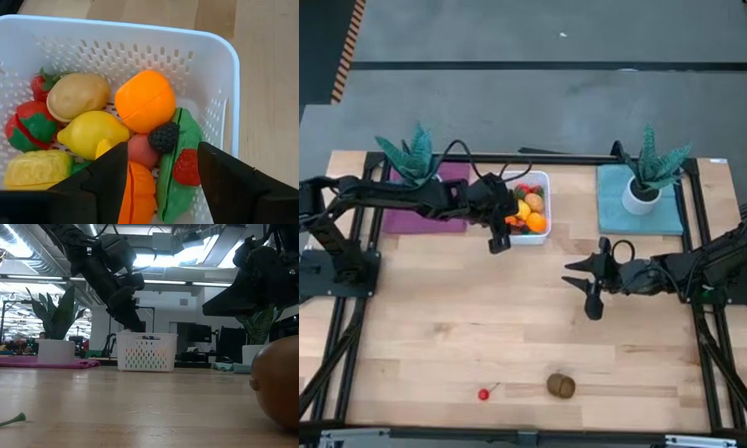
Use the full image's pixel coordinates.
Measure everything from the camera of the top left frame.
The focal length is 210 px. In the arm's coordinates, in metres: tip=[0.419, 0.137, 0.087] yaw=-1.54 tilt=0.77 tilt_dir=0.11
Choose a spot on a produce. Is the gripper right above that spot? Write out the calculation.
Produce: at (98, 132)
Going straight down, the gripper lands at: (164, 168)
Gap right in the image ≈ -0.051 m
Gap up in the image ≈ 0.028 m
Image right, in the arm's axes = (cos(yaw), sin(yaw)) = (cos(-1.54), sin(-1.54)) = (0.031, -1.000)
Image up, in the arm's axes = (-sin(yaw), cos(yaw)) = (1.000, 0.031)
Move = gap right × image right + gap up × image up = -0.051 × (0.031, -1.000) + 0.028 × (1.000, 0.031) = (0.026, 0.052) m
Goal = tip + move = (0.419, 0.137) + (0.026, 0.052) = (0.445, 0.189) m
Distance to move = √(0.026² + 0.052²) = 0.058 m
Lined up (within 0.02 m)? 0.058 ≥ 0.02, so no
